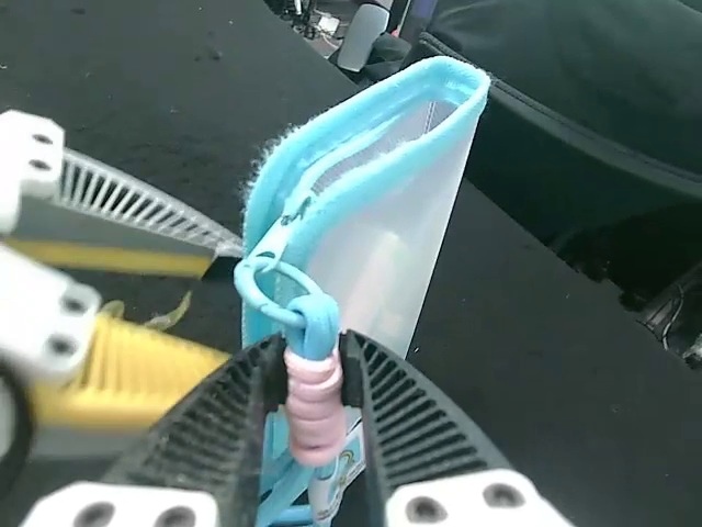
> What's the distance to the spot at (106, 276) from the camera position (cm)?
Its depth is about 31.6 cm.
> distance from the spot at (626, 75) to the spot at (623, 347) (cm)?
Roughly 26.9 cm.
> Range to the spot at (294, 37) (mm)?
568 mm, roughly.
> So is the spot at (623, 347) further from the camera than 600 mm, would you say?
no
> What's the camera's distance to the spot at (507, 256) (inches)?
I'd say 17.6 in.
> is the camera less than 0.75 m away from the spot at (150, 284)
yes
